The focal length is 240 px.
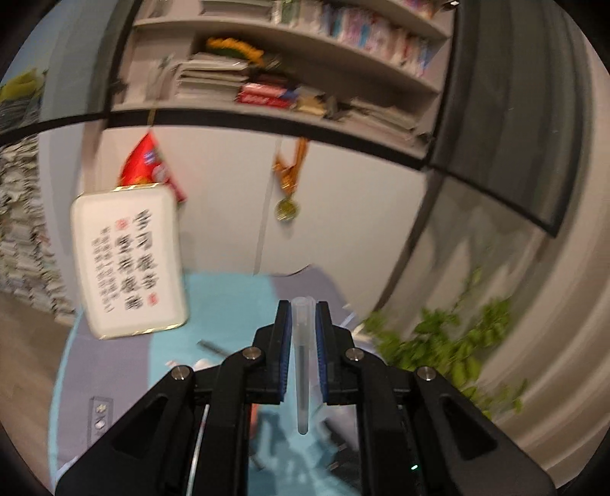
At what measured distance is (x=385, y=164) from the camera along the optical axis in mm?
660

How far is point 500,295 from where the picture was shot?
1.682ft

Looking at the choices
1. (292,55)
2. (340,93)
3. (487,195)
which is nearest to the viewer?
(487,195)

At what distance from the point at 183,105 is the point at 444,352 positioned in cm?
98.4

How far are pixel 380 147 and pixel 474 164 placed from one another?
0.33m

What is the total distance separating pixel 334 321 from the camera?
0.46 m

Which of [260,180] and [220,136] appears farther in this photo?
[260,180]

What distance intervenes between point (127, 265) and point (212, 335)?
0.608 ft

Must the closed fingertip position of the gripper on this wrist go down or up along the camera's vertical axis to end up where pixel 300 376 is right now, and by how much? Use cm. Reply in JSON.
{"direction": "down", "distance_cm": 4.0}

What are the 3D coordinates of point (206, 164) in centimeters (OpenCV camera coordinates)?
(-25.6, -21.7, 53.1)

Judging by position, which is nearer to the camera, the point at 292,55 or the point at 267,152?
the point at 267,152

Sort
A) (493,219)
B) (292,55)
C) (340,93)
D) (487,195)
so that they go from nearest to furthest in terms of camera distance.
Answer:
(487,195) < (493,219) < (292,55) < (340,93)

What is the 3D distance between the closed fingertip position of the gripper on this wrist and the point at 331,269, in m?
0.69

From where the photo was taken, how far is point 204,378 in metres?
0.07

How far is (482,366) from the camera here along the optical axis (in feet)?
1.63

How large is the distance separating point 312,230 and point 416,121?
574 millimetres

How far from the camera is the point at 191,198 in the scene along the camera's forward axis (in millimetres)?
566

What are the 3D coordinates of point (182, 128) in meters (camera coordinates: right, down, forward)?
(-0.306, -0.300, 0.464)

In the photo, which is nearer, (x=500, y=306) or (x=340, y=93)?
(x=500, y=306)

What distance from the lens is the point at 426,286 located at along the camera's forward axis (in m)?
0.85

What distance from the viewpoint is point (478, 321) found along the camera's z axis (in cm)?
56.1

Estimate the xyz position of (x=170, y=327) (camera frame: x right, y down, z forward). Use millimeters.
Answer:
(-233, 135, 338)

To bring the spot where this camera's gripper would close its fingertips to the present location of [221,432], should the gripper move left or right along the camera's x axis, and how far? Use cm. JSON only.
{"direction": "left", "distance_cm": 2.2}

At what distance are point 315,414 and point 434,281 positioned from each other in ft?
2.44

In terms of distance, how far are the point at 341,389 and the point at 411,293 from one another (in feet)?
3.17

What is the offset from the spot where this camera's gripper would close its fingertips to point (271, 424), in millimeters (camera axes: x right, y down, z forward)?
(-47, 204, 122)

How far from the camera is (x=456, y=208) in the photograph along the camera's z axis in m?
0.71
